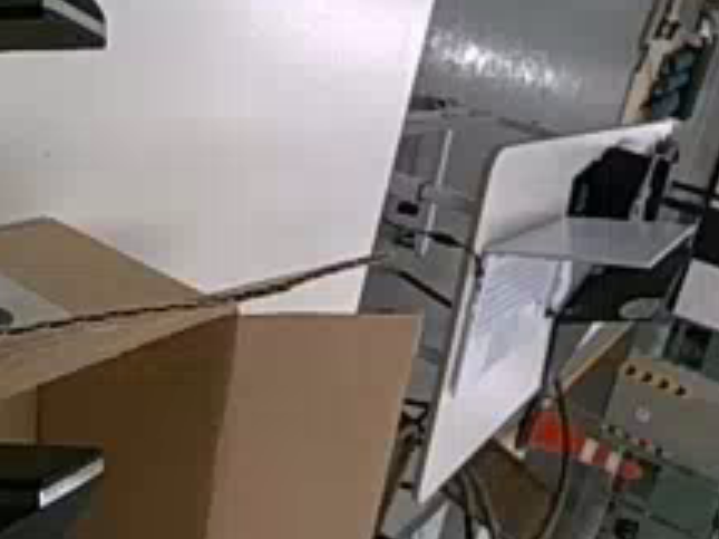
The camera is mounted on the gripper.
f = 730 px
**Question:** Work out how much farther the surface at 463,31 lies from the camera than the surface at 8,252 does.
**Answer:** 7.1 feet.

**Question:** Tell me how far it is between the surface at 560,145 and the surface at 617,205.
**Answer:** 0.8 feet.

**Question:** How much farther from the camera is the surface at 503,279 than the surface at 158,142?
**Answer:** 2.5 feet.

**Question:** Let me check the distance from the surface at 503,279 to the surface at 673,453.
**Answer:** 23.3 feet.

